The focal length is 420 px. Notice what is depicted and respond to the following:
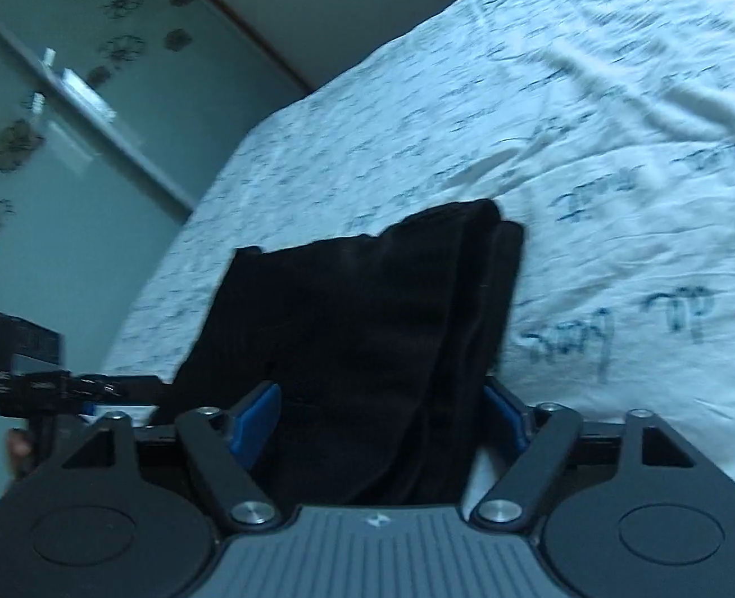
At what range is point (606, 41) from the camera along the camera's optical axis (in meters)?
0.21

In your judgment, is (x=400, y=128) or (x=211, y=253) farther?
(x=211, y=253)

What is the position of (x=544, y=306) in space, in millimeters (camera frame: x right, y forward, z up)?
(65, 145, -3)

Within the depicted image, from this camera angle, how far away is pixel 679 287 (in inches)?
4.19

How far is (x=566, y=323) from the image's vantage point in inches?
5.26

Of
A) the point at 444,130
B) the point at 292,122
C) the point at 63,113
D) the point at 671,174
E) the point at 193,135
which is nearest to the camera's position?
the point at 671,174

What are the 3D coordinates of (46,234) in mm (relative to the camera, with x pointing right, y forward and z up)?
(-885, 897, 171)

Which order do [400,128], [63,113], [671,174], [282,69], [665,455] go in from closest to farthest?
[665,455] → [671,174] → [400,128] → [63,113] → [282,69]

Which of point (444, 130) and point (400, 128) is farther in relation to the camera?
point (400, 128)

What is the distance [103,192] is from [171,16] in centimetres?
78.0

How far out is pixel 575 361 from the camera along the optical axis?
123 millimetres

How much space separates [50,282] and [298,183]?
2.881 ft

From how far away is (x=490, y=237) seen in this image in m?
0.15

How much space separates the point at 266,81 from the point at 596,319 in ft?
5.57

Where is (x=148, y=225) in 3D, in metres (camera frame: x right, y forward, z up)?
(-0.656, 1.119, 0.216)

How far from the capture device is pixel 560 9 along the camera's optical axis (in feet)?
0.98

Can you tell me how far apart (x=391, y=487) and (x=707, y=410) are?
97 millimetres

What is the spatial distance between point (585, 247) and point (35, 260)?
122.5 centimetres

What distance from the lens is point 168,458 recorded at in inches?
3.15

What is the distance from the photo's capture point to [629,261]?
0.13 metres

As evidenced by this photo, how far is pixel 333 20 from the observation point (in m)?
1.34

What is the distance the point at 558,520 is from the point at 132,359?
0.65 meters

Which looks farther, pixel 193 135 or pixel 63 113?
pixel 193 135
